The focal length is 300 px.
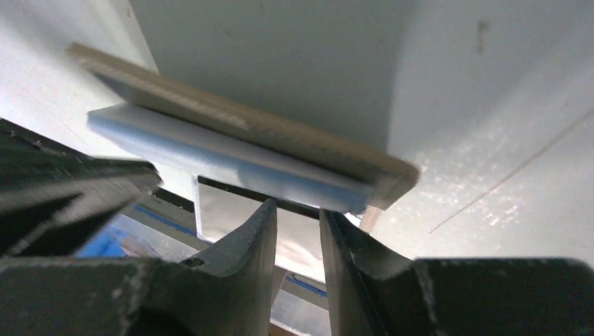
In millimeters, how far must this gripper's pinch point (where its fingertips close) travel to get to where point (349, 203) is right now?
41

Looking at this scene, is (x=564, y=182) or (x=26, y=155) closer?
(x=564, y=182)

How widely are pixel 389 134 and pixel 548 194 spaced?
0.168 ft

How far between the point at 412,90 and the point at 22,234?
0.17 metres

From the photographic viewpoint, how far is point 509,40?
63mm

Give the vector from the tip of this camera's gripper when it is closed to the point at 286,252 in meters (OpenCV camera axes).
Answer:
(-0.008, 0.033, 0.034)

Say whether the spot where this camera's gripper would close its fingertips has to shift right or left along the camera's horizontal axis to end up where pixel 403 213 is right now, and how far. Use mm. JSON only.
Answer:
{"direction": "right", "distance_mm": 46}

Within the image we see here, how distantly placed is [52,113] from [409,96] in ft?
0.78

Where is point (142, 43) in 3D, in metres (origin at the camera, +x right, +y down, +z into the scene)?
(-0.058, -0.047, 0.111)

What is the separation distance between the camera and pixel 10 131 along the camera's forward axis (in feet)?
0.94

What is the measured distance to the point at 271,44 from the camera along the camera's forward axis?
0.09 metres

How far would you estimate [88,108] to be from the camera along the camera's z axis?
0.579 ft

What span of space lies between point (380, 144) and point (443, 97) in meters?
0.03

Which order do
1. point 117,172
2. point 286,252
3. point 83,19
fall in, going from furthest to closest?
point 286,252, point 117,172, point 83,19

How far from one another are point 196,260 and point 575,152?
0.332 feet

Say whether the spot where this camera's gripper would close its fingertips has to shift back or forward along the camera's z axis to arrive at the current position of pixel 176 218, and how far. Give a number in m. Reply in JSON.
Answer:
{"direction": "forward", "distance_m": 0.140}

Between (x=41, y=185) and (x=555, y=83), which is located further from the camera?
(x=41, y=185)

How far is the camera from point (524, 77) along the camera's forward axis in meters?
0.07

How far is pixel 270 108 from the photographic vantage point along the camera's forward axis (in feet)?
0.37

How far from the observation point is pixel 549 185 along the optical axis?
89mm

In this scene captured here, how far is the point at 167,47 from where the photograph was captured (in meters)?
0.11

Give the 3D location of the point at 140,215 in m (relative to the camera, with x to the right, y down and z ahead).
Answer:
(-0.179, 0.052, 0.337)

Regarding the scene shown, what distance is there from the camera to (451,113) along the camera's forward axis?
8.3cm

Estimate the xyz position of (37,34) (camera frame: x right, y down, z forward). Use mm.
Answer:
(-119, -61, 135)

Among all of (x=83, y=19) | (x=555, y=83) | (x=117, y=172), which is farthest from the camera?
(x=117, y=172)

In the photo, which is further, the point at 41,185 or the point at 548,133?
the point at 41,185

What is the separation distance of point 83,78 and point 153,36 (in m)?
0.07
